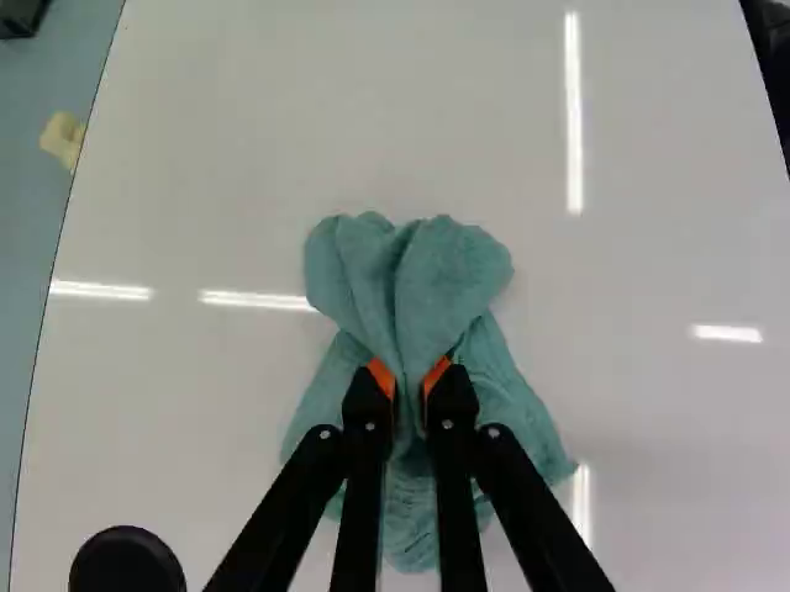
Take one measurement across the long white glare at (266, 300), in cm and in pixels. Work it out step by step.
True size: about 8.0 cm
Endpoints: (200, 296), (307, 304)
Size in pixels = sqrt((307 - 200)^2 + (304 - 296)^2) = 107 px
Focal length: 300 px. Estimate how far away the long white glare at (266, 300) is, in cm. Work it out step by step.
Depth = focal length * true size / size in pixels = 300 * 8.0 / 107 = 22.4 cm
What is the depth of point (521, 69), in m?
0.248
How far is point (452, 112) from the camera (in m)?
0.241
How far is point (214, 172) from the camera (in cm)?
23.2
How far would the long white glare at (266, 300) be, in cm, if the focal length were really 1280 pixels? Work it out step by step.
Depth = focal length * true size / size in pixels = 1280 * 8.0 / 107 = 95.7 cm
